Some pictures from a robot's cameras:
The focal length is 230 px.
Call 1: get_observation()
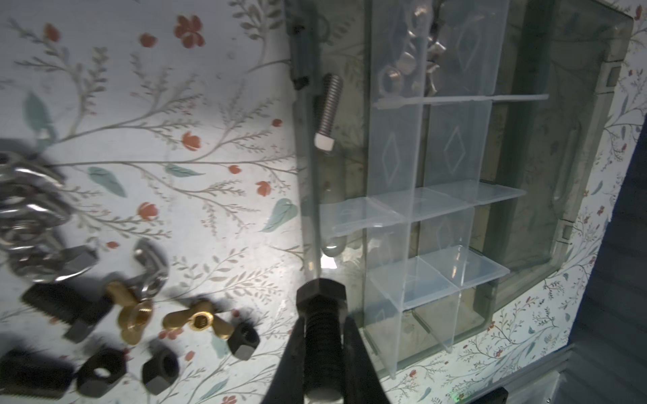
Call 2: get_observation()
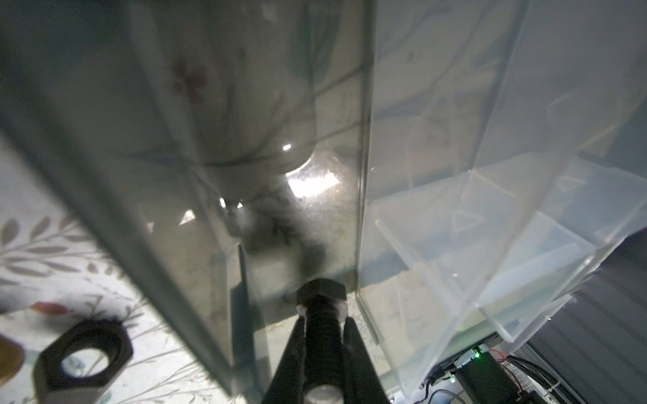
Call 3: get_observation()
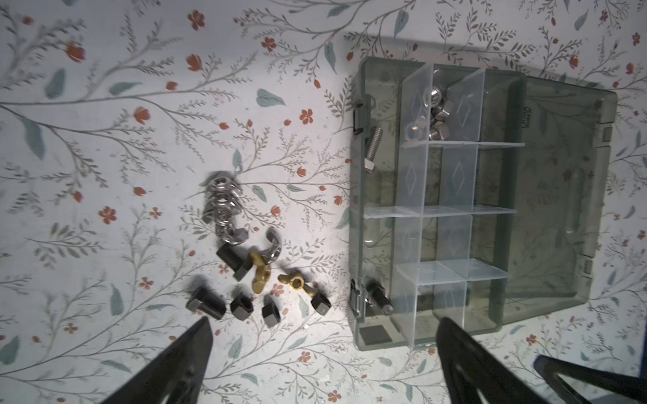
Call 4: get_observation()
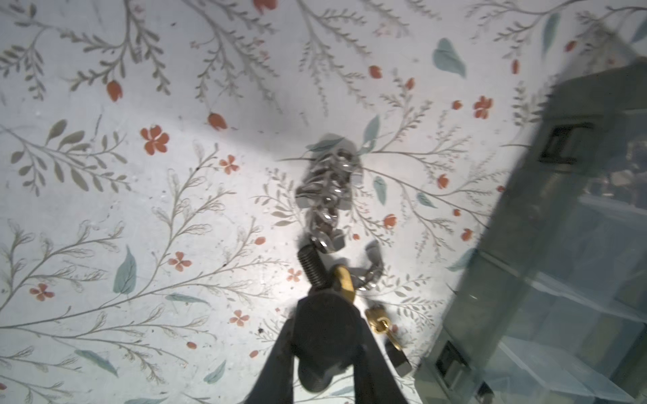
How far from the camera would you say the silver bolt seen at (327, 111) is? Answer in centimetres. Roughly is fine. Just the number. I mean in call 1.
16
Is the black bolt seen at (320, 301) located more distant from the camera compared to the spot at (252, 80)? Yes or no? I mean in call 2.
yes
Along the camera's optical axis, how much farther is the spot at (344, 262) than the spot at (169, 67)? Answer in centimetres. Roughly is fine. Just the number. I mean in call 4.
5
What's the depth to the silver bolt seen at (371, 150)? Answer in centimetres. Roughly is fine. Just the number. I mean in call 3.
27
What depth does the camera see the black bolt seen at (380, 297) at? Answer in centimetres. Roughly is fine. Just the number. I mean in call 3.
28
